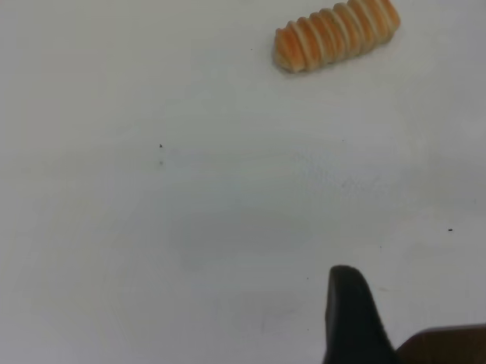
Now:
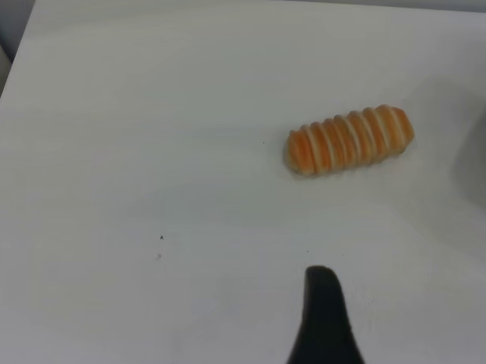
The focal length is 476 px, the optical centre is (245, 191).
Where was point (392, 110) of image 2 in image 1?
out of view
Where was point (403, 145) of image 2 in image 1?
[391, 30]
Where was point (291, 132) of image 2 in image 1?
[278, 30]
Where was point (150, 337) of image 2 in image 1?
[161, 234]
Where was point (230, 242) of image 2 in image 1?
[229, 142]
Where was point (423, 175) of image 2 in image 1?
[413, 60]
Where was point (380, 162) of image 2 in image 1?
[370, 53]
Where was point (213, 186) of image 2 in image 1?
[206, 93]
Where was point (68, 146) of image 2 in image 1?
[58, 71]
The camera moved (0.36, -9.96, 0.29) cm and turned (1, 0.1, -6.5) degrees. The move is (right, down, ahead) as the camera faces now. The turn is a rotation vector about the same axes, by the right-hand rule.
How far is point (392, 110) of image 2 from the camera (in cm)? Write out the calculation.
Same point in image 1: out of view, so can't triangulate
Depth by eye ≈ 54.1 cm
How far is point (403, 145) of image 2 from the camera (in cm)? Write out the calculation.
Same point in image 1: (391, 30)
Lens distortion: small
Without the rotation = (391, 30) rotated by (-1, -0.1, 6.5) degrees = (406, 57)
Disparity in y = 57 − 145 = -88 px
Pixels from centre = 57 − 191 = -134 px
Depth = (focal length × move down − pixels from centre × move ahead) / disparity = (476 × (-9.96) − (-134) × 0.29) / (-88) = (-4740.96 − (-38.86)) / (-88) = -4702.1 / (-88) = 53.4 cm
